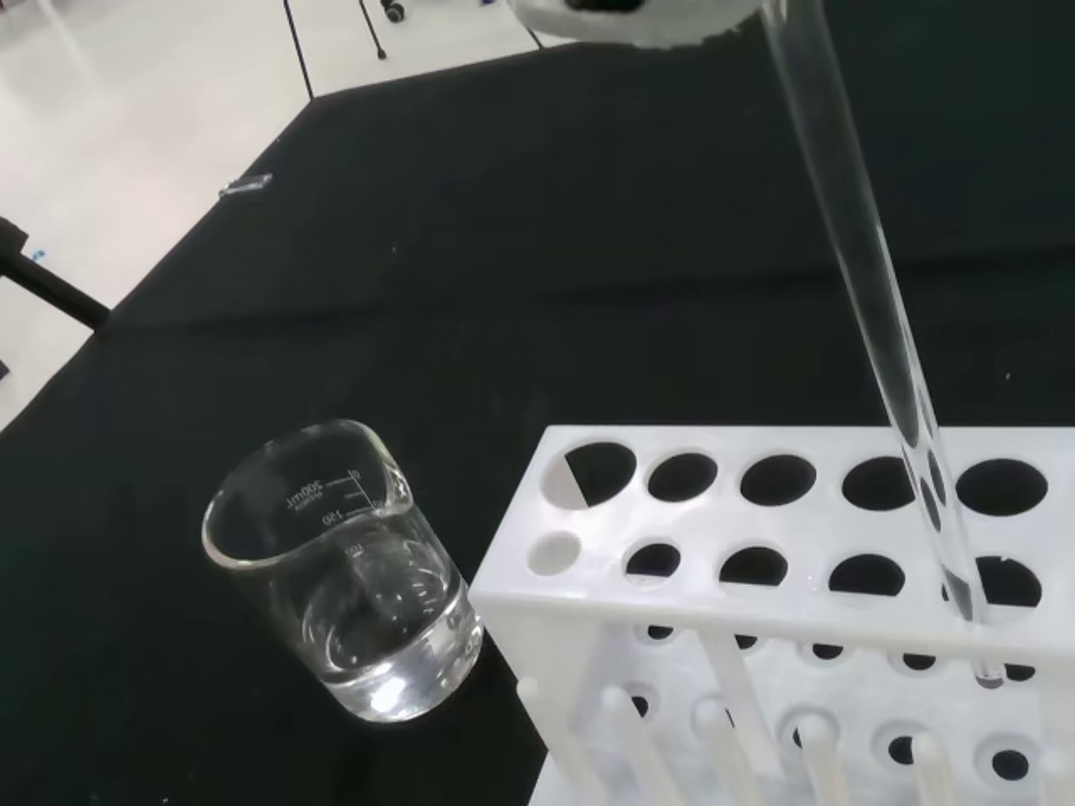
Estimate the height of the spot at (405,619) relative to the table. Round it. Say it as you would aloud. four centimetres
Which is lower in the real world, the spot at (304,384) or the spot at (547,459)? the spot at (304,384)
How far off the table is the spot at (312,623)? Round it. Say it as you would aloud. six centimetres
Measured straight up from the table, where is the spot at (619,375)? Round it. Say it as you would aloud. zero centimetres
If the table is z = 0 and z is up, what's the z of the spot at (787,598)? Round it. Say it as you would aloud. nine centimetres
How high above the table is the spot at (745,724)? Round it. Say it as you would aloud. four centimetres
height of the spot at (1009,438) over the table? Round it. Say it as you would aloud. nine centimetres
